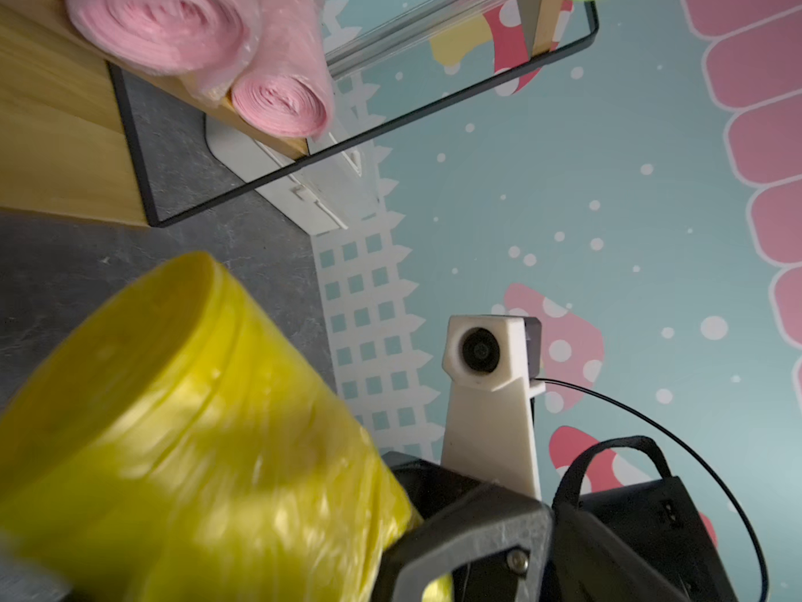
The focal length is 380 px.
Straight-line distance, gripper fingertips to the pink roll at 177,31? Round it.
~17 cm
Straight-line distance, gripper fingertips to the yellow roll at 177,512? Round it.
~5 cm
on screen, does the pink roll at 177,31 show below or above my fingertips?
above
